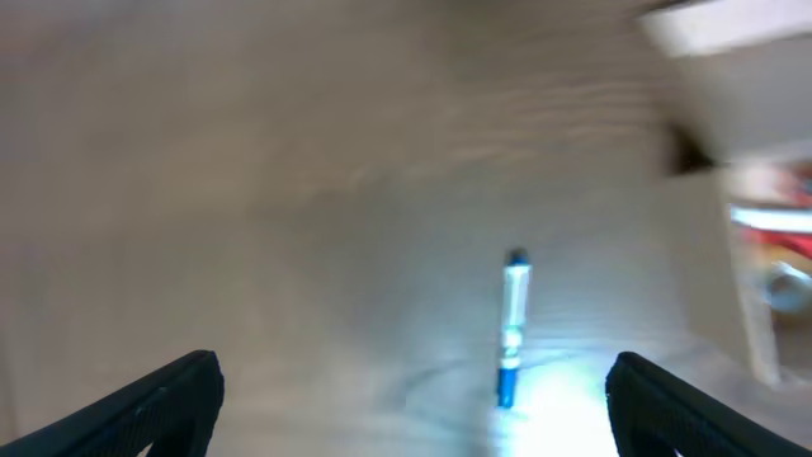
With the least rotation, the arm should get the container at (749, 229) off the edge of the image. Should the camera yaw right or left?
left

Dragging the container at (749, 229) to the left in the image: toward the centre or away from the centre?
toward the centre

